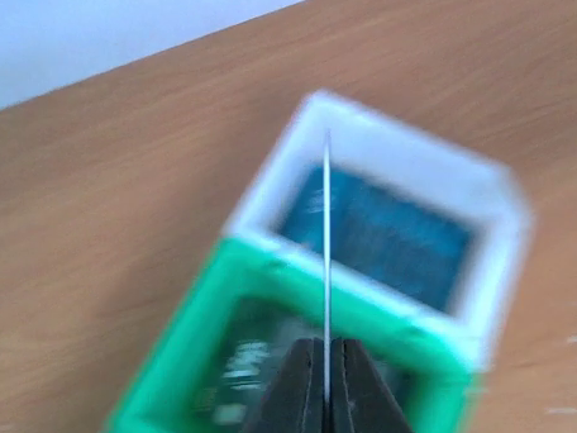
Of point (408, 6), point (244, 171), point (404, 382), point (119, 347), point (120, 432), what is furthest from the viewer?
point (408, 6)

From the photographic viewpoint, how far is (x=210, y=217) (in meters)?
0.388

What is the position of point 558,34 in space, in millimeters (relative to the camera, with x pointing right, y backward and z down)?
(261, -451, -175)

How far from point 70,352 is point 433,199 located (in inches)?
11.14

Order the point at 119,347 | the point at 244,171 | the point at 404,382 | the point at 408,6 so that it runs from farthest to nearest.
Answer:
1. the point at 408,6
2. the point at 244,171
3. the point at 119,347
4. the point at 404,382

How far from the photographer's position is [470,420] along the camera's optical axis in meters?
0.337

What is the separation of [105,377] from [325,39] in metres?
0.332

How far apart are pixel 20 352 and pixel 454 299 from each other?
30.5 cm

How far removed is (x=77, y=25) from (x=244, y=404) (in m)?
0.316

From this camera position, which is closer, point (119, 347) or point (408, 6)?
point (119, 347)

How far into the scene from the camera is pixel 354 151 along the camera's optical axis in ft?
1.204

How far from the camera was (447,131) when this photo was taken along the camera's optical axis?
1.362 feet

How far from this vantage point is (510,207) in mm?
341

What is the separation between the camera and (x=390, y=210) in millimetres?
372

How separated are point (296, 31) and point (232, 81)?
0.268 ft

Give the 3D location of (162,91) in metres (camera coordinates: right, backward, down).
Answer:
(-0.109, -0.433, -0.109)

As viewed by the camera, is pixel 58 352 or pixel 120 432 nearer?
pixel 120 432

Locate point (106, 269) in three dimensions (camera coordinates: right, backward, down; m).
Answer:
(-0.133, -0.376, 0.038)

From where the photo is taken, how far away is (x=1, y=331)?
0.362 metres

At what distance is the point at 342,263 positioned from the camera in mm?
358

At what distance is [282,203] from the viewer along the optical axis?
0.367 m

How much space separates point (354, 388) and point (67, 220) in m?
0.365
